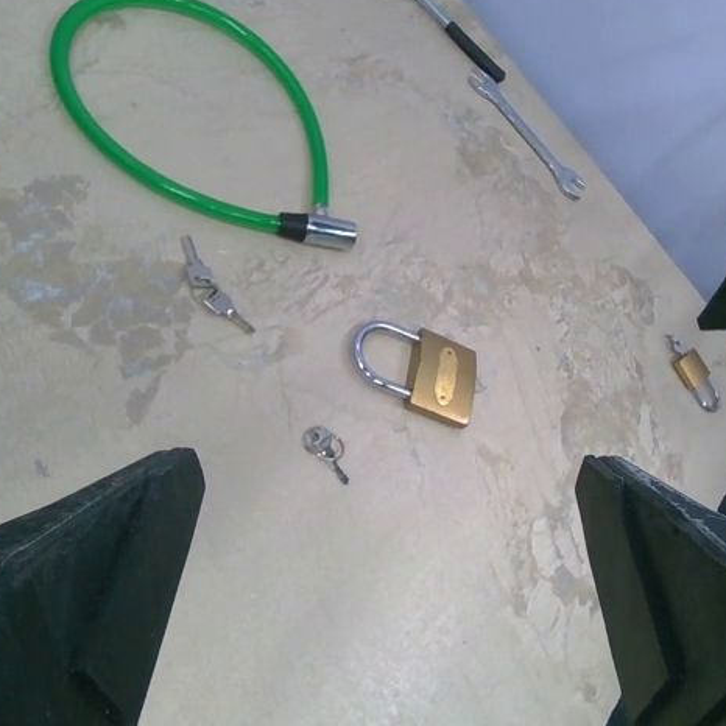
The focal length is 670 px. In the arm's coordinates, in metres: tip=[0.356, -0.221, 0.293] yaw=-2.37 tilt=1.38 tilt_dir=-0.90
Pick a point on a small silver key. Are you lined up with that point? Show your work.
Small silver key: pixel (323, 444)
Going straight down, the gripper lands at: (166, 626)
Error right in the picture ≈ 0.080 m
Error up in the picture ≈ 0.119 m
Picture right, in the arm's axes = (cos(yaw), sin(yaw)) = (cos(-2.37), sin(-2.37)) = (-0.717, -0.697)
Picture up, in the arm's axes = (-sin(yaw), cos(yaw)) = (0.697, -0.717)
Move = error right * picture right + error up * picture up = 0.080 * (-0.717, -0.697) + 0.119 * (0.697, -0.717) = (0.026, -0.141) m
Goal = tip + move = (0.356, -0.221) + (0.026, -0.141) = (0.382, -0.362) m
Distance to move = sqrt(0.026^2 + (-0.141)^2) = 0.143 m
Lined up (within 0.02 m)? 0.143 >= 0.02, so no
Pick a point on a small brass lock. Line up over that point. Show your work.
Small brass lock: pixel (438, 391)
Going straight down, the gripper lands at: (166, 626)
Error right in the picture ≈ 0.161 m
Error up in the picture ≈ 0.173 m
Picture right, in the arm's axes = (cos(yaw), sin(yaw)) = (cos(-2.37), sin(-2.37)) = (-0.717, -0.697)
Picture up, in the arm's axes = (-sin(yaw), cos(yaw)) = (0.697, -0.717)
Move = error right * picture right + error up * picture up = 0.161 * (-0.717, -0.697) + 0.173 * (0.697, -0.717) = (0.005, -0.236) m
Goal = tip + move = (0.356, -0.221) + (0.005, -0.236) = (0.361, -0.457) m
Distance to move = sqrt(0.005^2 + (-0.236)^2) = 0.236 m
Already lined up (within 0.02 m)? 0.236 >= 0.02, so no
